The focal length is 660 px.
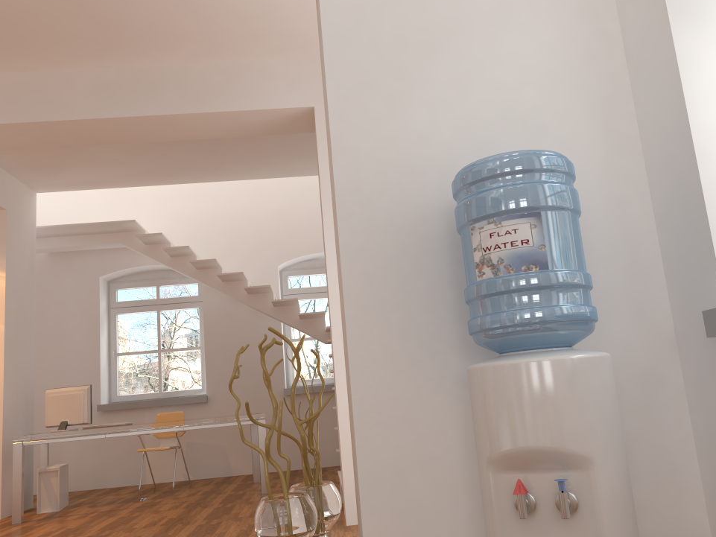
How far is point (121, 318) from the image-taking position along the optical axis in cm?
1056

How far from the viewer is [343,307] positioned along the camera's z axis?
2317mm

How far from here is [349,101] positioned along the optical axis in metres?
2.35

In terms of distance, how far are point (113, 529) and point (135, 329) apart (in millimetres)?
5821

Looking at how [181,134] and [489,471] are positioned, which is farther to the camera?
[181,134]

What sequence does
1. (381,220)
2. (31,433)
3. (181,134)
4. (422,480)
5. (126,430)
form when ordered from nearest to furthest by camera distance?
(422,480) < (381,220) < (181,134) < (126,430) < (31,433)

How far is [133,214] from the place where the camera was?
876cm

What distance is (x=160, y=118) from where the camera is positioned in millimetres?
4937

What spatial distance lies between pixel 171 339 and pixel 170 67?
636cm

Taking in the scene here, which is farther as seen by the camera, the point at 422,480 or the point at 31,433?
the point at 31,433

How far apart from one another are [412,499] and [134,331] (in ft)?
30.2

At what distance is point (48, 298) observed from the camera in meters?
8.49

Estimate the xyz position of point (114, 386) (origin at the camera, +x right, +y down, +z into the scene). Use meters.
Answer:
(-3.17, 1.53, 8.64)

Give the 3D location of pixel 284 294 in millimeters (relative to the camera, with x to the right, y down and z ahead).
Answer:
(-991, 354, 8986)

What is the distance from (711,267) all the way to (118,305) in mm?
8074

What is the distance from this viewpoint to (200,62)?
498 centimetres

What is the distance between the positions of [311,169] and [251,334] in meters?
2.38

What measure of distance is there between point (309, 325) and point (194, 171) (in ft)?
7.29

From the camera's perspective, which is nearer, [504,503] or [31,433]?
[504,503]

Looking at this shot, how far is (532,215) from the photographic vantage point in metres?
1.85

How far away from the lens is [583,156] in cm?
236

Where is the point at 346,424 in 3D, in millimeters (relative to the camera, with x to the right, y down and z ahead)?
(-76, 1064, 4524)

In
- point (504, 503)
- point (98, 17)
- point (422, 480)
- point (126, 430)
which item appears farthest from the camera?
point (126, 430)
